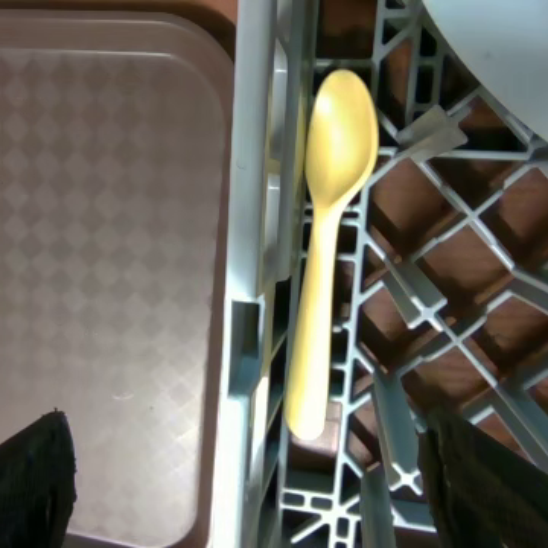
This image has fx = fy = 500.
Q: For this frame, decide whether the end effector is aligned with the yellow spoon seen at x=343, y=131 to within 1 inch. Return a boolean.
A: False
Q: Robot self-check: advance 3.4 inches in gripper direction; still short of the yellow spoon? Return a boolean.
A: True
